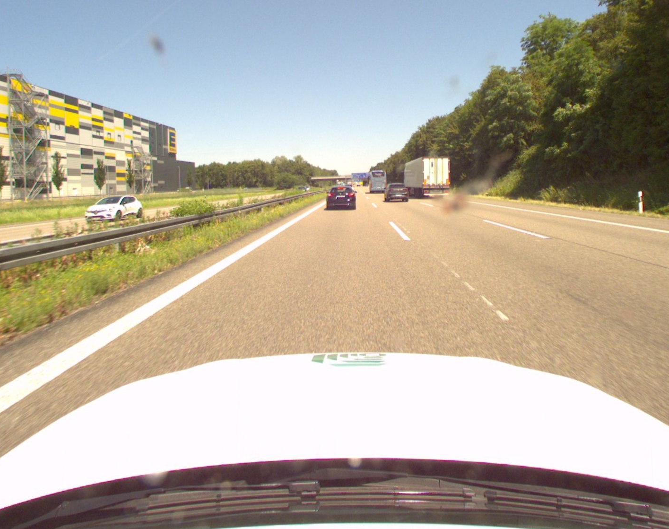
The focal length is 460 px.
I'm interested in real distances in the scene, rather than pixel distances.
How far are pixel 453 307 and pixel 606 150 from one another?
30485 millimetres

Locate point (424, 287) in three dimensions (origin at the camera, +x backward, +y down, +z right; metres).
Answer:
(-6.93, 0.30, 1.32)

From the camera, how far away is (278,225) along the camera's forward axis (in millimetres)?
17770

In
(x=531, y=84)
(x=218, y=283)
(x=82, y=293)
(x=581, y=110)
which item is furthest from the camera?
(x=531, y=84)

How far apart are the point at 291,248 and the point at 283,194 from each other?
25.9 metres

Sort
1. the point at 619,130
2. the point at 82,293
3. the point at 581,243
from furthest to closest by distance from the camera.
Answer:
1. the point at 619,130
2. the point at 581,243
3. the point at 82,293

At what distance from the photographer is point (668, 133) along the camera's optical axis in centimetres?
2418

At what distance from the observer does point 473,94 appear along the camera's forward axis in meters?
65.5

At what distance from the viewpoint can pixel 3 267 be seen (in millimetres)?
6709

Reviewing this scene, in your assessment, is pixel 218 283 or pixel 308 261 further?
pixel 308 261

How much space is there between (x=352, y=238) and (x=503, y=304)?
749 centimetres

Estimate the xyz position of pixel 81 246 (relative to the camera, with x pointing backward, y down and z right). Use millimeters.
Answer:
(-8615, -358, -4683)

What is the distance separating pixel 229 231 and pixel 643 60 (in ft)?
86.2

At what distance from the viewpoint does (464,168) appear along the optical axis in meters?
67.9

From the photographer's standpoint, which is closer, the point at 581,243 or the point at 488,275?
the point at 488,275

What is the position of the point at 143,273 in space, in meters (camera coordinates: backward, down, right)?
(-8.01, 0.12, -3.25)

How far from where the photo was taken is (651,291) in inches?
251

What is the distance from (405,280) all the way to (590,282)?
2763mm

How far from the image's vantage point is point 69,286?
690 cm

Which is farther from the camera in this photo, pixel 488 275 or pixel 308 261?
pixel 308 261

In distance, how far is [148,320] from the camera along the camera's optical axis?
18.2 ft

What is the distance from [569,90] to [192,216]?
3131 cm

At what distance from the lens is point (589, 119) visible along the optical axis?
30.9m
